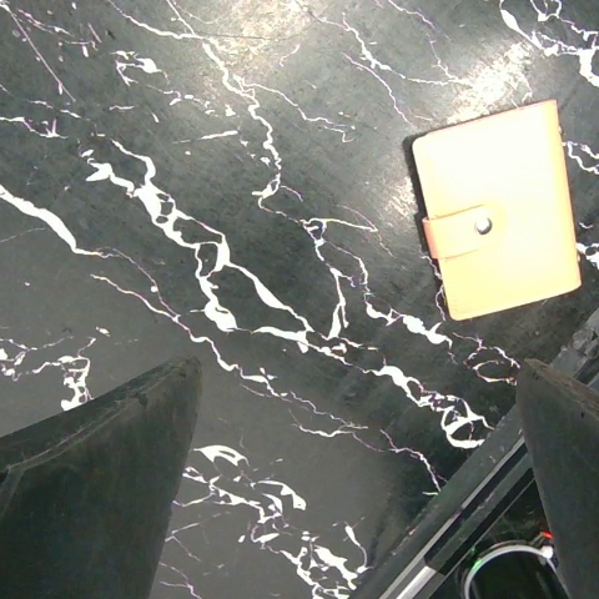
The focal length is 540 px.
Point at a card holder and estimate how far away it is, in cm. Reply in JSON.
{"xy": [492, 174], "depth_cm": 28.3}
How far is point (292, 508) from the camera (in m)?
0.348
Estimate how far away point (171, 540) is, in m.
0.343
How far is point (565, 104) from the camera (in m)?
0.293
